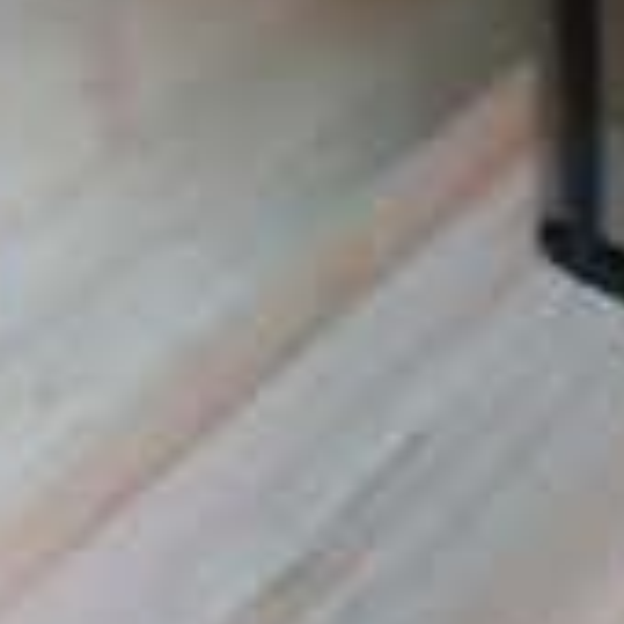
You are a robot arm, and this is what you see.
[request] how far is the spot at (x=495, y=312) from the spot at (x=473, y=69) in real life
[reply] 0.106 m
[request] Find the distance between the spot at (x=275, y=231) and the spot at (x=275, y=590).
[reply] 0.138 m
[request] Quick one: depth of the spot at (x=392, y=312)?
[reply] 0.451 m
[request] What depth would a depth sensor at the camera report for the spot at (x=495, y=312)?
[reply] 0.502 m
